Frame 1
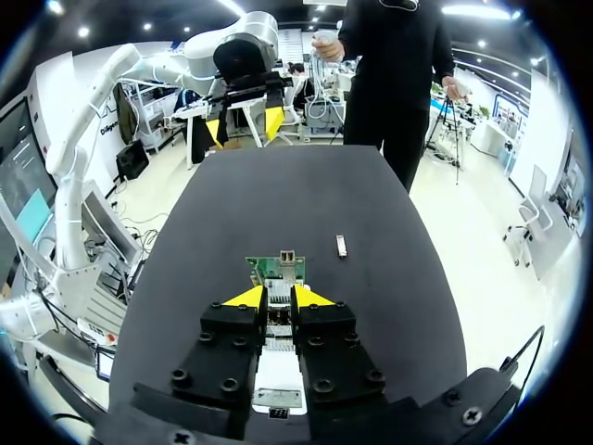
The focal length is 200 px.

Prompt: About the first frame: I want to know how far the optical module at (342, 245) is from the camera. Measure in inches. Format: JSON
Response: {"estimate_in": 14.8}

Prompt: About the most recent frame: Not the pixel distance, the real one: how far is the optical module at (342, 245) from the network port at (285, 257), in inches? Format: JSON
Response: {"estimate_in": 8.2}

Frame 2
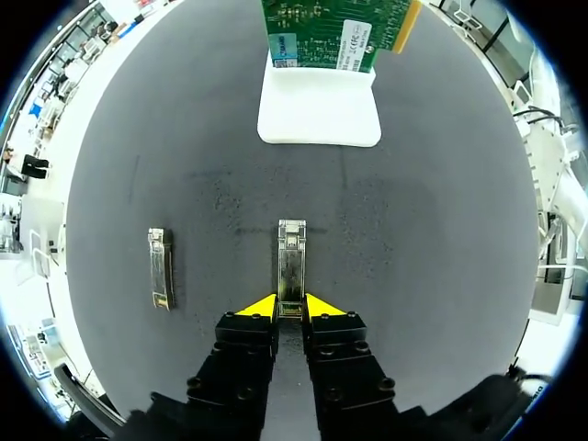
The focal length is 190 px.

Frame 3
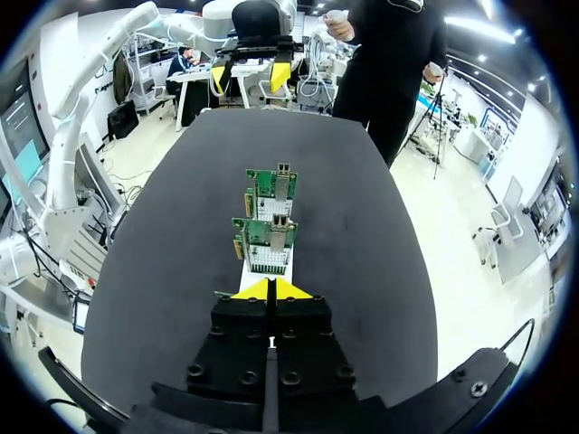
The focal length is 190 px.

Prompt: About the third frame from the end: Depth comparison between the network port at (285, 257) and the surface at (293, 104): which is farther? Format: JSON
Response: {"estimate": "surface at (293, 104)"}

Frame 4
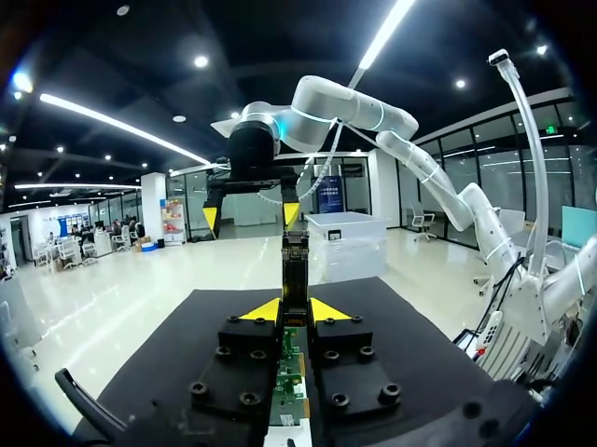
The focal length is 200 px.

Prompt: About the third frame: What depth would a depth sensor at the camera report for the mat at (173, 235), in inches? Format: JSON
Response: {"estimate_in": 13.0}

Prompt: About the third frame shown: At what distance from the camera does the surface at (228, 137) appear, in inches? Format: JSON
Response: {"estimate_in": 21.5}

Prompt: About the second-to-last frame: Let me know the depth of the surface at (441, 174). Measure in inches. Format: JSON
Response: {"estimate_in": 76.4}

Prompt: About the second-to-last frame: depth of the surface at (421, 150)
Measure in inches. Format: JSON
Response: {"estimate_in": 89.3}

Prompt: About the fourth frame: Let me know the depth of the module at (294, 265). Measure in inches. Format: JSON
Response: {"estimate_in": 4.4}

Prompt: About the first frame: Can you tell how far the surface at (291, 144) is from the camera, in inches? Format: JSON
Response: {"estimate_in": 96.4}

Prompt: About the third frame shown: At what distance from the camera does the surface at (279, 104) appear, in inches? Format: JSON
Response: {"estimate_in": 96.2}

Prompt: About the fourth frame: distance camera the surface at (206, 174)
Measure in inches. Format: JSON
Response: {"estimate_in": 216.4}

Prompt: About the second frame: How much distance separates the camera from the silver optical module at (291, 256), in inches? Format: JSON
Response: {"estimate_in": 4.2}

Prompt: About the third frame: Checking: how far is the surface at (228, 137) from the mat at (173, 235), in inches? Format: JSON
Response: {"estimate_in": 13.9}

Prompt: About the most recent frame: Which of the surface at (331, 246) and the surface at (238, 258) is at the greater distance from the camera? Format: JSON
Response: {"estimate": "surface at (238, 258)"}

